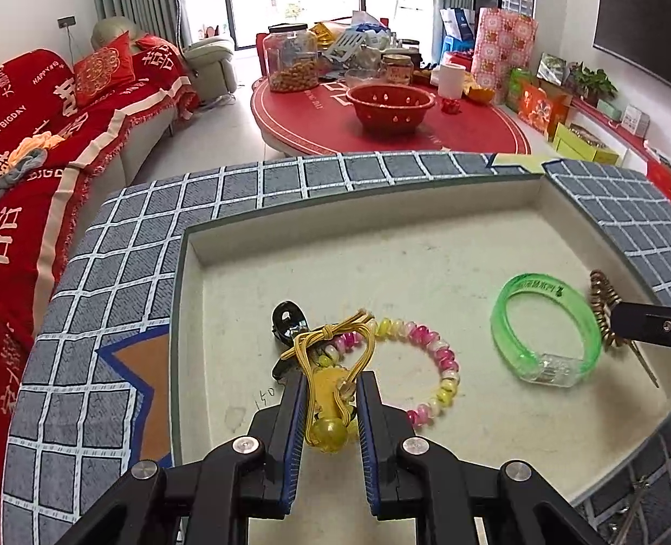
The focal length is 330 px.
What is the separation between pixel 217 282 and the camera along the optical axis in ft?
0.690

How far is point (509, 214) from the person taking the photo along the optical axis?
0.251m

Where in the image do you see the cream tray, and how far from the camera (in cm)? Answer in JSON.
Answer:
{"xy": [383, 262], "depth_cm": 21.5}

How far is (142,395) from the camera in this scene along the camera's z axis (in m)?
0.158

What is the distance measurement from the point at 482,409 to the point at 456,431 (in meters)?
0.018

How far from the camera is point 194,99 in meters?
1.823

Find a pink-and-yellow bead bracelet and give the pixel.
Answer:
(429, 365)

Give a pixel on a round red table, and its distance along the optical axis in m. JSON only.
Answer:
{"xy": [311, 120], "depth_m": 0.700}

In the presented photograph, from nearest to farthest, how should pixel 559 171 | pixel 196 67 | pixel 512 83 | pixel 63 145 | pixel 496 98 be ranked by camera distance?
pixel 559 171
pixel 63 145
pixel 196 67
pixel 512 83
pixel 496 98

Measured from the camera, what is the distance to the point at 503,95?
2.007 m

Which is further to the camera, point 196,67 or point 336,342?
point 196,67

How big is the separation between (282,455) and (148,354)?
0.482ft

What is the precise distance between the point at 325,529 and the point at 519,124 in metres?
2.360

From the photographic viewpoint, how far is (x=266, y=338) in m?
0.180

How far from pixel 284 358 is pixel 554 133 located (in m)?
2.269

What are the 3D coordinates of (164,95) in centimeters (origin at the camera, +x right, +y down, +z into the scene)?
(-85.7, -91.8, 137.0)

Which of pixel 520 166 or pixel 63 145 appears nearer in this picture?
pixel 520 166

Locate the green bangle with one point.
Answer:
[545, 332]

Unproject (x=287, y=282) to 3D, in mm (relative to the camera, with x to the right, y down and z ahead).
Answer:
(-30, 6, 207)

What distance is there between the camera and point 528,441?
13.0 centimetres

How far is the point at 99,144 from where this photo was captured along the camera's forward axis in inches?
34.23
